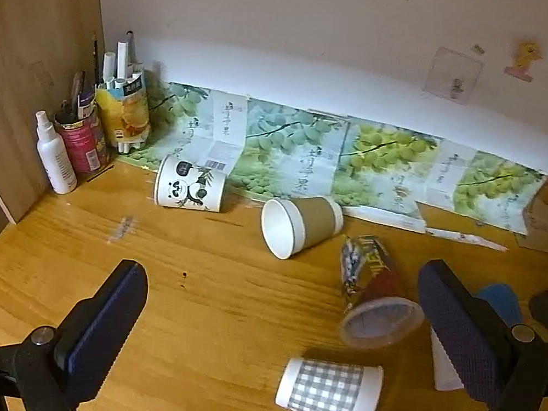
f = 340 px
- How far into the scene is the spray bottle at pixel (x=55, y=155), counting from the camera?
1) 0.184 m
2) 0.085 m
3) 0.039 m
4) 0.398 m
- 4
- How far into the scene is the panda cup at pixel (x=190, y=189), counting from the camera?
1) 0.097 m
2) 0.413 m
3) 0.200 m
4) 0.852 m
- 2
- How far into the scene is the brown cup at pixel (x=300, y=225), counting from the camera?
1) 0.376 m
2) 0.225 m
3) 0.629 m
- 1
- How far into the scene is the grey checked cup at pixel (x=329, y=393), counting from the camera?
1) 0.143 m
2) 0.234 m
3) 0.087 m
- 2
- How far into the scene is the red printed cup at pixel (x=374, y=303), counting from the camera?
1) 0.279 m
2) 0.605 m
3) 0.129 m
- 1
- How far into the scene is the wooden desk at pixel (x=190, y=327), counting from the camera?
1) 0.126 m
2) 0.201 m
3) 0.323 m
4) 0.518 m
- 3
